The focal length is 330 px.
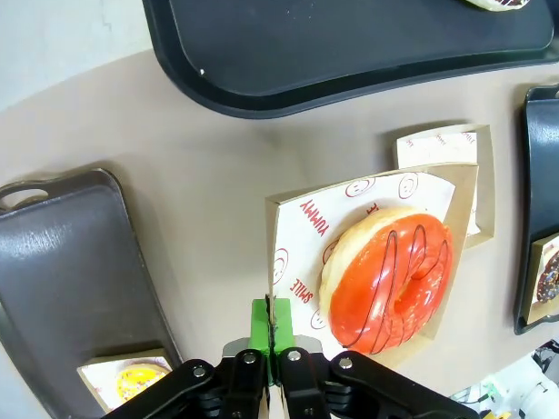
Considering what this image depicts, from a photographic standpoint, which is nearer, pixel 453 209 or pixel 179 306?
pixel 453 209

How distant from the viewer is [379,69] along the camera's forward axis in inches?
12.37

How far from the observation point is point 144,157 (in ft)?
1.033

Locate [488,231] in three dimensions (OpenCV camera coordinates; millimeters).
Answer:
(264, 26, 358)

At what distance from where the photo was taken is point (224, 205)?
1.100 feet

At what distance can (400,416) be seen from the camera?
0.244 ft

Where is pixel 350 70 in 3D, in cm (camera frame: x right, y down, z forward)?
(7.2, -14.3, 31.2)

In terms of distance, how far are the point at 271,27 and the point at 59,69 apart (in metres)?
0.234

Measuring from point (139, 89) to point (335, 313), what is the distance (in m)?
0.282

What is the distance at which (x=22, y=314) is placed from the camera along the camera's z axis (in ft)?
1.103

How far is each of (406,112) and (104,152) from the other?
32.6 centimetres

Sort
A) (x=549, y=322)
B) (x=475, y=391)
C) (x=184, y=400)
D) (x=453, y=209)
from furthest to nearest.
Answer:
(x=475, y=391) > (x=549, y=322) > (x=453, y=209) > (x=184, y=400)

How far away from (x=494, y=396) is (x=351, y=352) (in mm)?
857

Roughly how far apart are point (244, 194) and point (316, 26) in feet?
0.618

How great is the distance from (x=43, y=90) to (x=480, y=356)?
72.7 cm

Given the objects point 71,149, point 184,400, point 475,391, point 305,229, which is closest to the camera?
point 184,400

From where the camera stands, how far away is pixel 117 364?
1.106 feet

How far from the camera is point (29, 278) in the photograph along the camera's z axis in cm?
32.7

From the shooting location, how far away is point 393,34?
0.305 metres

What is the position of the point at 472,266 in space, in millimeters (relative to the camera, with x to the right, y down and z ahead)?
(262, 77, 390)

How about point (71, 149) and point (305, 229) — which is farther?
point (71, 149)

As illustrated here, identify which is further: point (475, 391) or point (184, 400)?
point (475, 391)

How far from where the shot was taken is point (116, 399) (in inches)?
13.57
